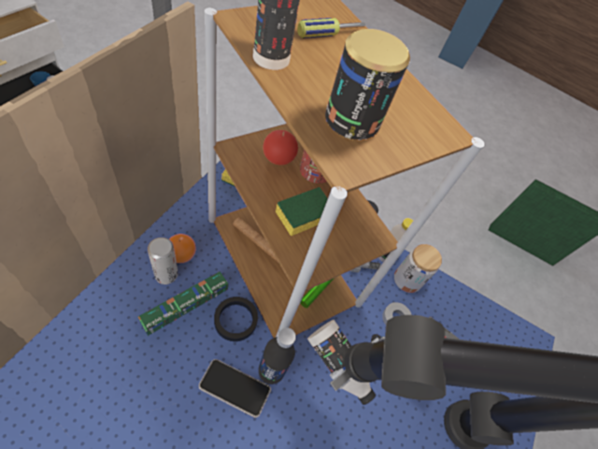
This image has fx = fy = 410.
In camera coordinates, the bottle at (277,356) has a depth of 29.7 in.
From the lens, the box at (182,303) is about 36.0 in away.
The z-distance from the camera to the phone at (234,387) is 34.0 in.
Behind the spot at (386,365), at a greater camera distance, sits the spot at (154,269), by 16.3 in.
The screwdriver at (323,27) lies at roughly 24.2 in from the camera.
